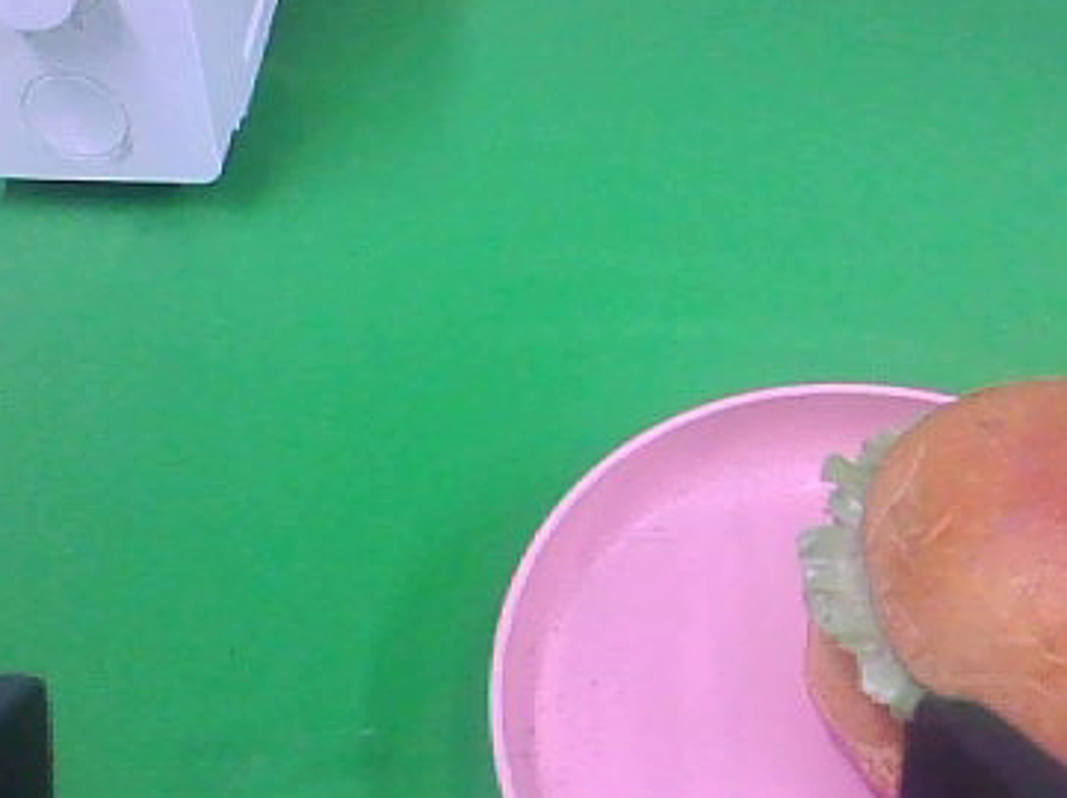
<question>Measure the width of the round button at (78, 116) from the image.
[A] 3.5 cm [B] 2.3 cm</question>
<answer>[A]</answer>
